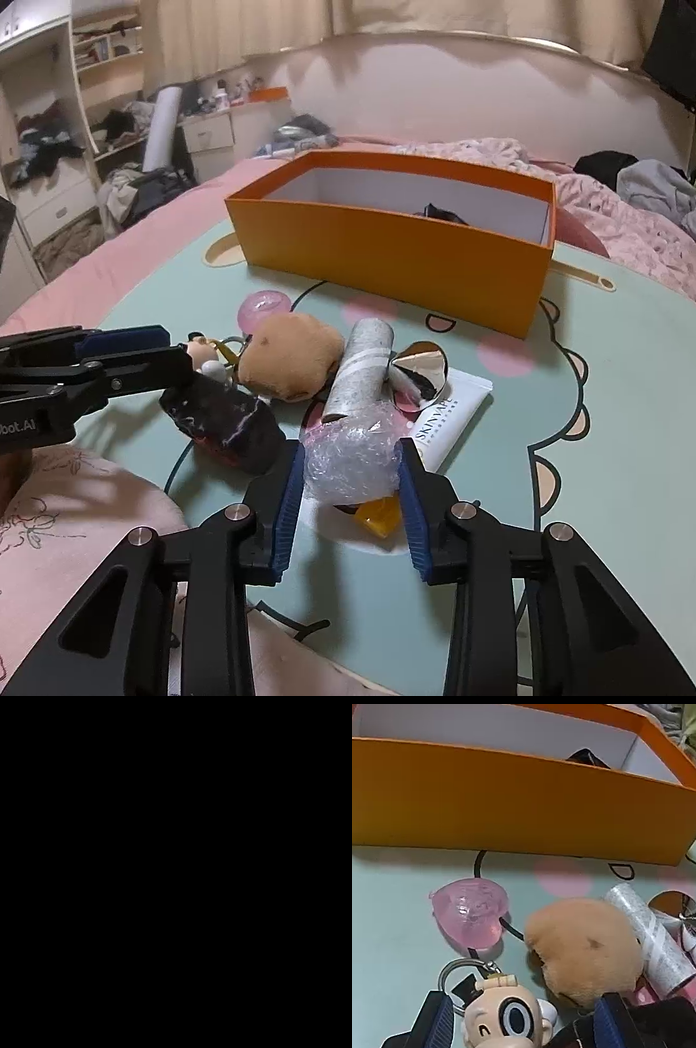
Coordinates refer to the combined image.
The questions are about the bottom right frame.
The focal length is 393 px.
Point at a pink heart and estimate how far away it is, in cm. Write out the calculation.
Location: (468, 911)
Edge pixels: (434, 914), (506, 914)
Apparent size = 506 - 434 = 72 px
Actual size ≈ 3.4 cm
Depth = focal length * actual size / apparent size = 393 * 3.4 / 72 = 18.6 cm
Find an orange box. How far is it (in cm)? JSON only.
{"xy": [511, 797], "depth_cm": 19.9}
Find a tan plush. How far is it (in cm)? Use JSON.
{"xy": [586, 948], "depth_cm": 15.9}
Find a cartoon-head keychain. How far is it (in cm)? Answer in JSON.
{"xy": [507, 1030], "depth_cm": 12.0}
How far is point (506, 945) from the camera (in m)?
0.185
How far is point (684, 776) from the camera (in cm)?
26.7
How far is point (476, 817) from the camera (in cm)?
20.5
